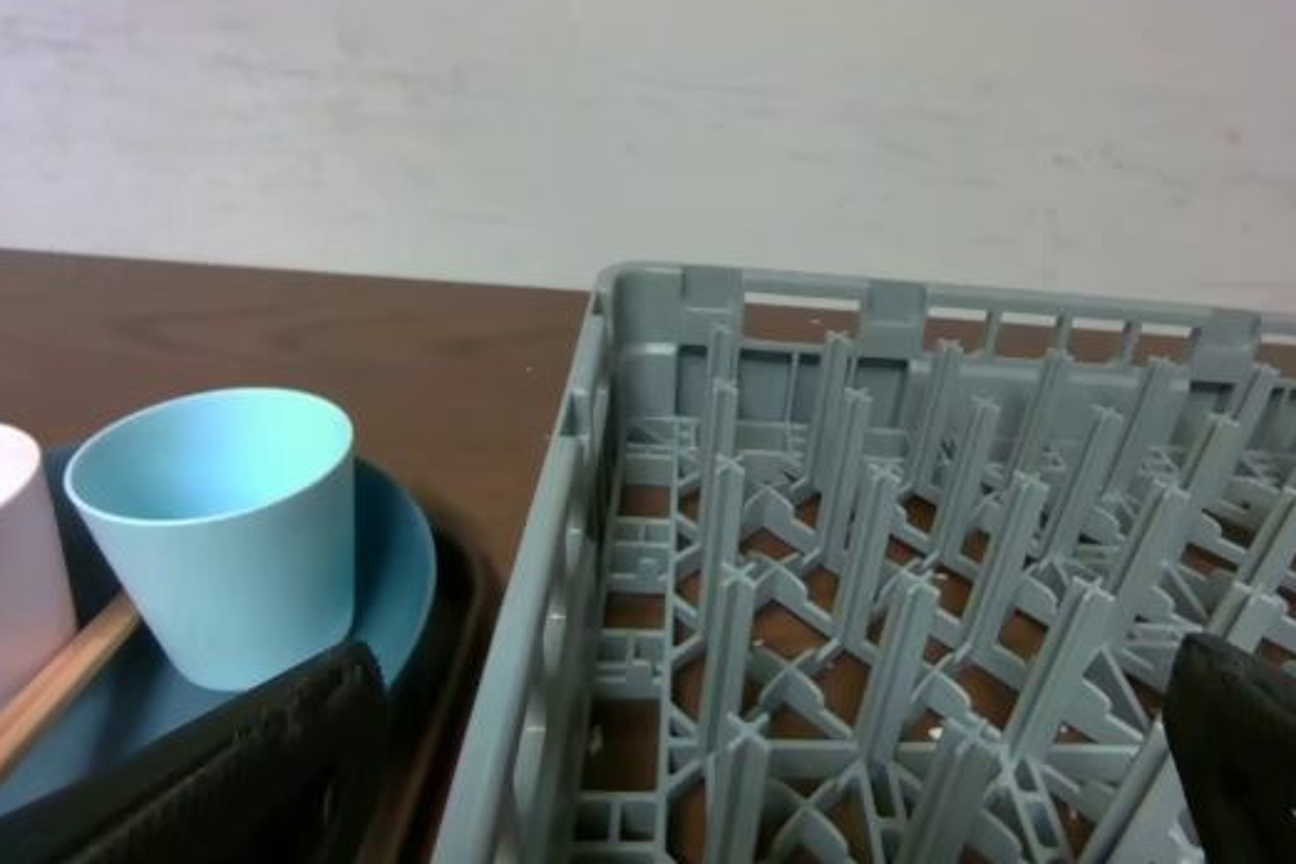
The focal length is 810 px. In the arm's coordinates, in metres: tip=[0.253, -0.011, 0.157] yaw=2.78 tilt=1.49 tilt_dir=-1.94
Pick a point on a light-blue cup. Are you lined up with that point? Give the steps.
Light-blue cup: pixel (209, 487)
Going straight down, the gripper lands: below the picture
Gap right in the picture ≈ -0.185 m
Gap up in the picture ≈ 0.163 m
Picture right, in the arm's axes = (cos(yaw), sin(yaw)) = (cos(2.78), sin(2.78)) = (-0.935, 0.354)
Picture up, in the arm's axes = (-sin(yaw), cos(yaw)) = (-0.354, -0.935)
Move = gap right · picture right + gap up · picture up = -0.185 · (-0.935, 0.354) + 0.163 · (-0.354, -0.935) = (0.115, -0.218) m
New position = tip + move = (0.253, -0.011) + (0.115, -0.218) = (0.368, -0.229) m
Distance to move = √(0.115² + (-0.218)²) = 0.246 m
Lined up (within 0.02 m)? 0.246 ≥ 0.02, so no
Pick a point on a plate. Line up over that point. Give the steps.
Plate: pixel (137, 701)
Going straight down, the gripper lands: below the picture
Gap right in the picture ≈ -0.194 m
Gap up in the picture ≈ 0.117 m
Picture right, in the arm's axes = (cos(yaw), sin(yaw)) = (cos(2.78), sin(2.78)) = (-0.935, 0.354)
Picture up, in the arm's axes = (-sin(yaw), cos(yaw)) = (-0.354, -0.935)
Move = gap right · picture right + gap up · picture up = -0.194 · (-0.935, 0.354) + 0.117 · (-0.354, -0.935) = (0.140, -0.178) m
New position = tip + move = (0.253, -0.011) + (0.140, -0.178) = (0.393, -0.189) m
Distance to move = √(0.140² + (-0.178)²) = 0.226 m
Already lined up (within 0.02 m)? 0.226 ≥ 0.02, so no
